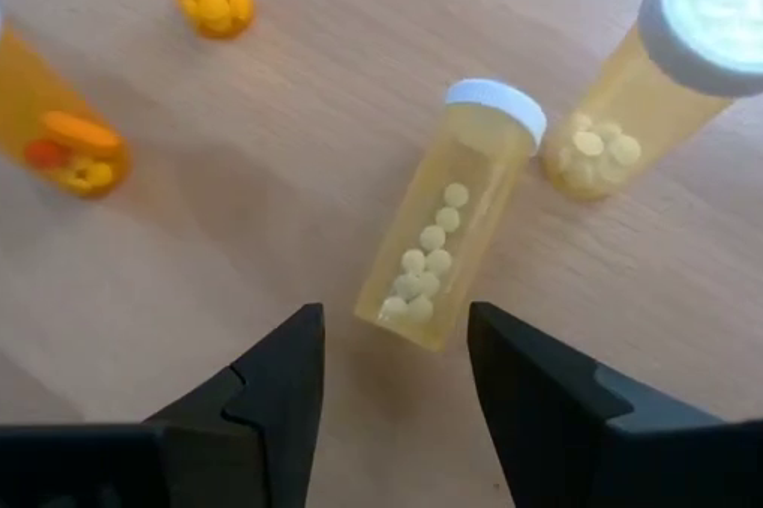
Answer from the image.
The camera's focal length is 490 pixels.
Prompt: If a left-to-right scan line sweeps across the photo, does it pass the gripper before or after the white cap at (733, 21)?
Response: before

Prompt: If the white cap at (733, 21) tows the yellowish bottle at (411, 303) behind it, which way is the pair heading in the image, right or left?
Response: right

